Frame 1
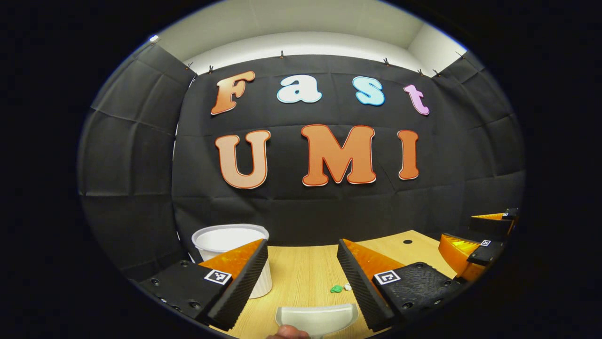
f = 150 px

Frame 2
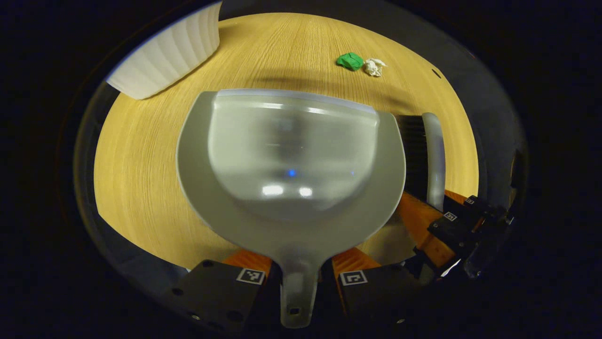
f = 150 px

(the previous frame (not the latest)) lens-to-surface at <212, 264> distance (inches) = 2.7
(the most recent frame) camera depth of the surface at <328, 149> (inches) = 5.3
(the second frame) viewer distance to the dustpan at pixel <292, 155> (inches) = 5.2
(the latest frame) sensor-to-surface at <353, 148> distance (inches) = 5.4
